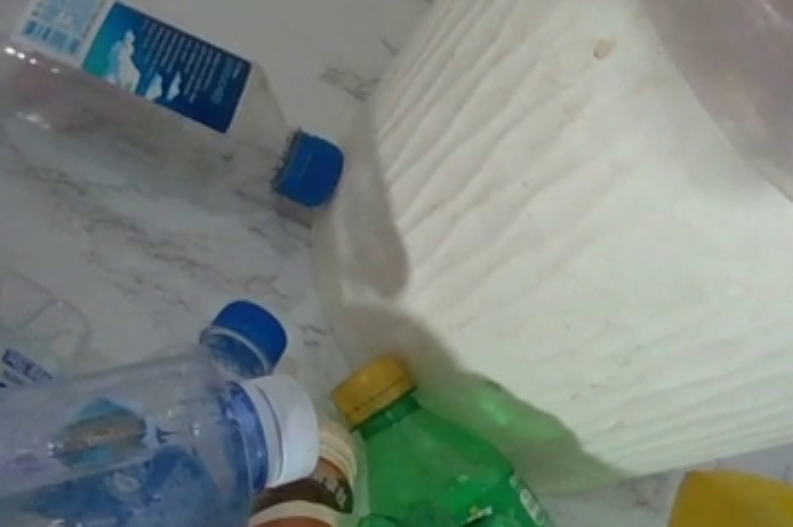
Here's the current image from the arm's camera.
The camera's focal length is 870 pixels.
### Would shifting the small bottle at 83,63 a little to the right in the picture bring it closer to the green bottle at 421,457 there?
yes

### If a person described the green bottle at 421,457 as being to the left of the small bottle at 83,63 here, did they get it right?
no

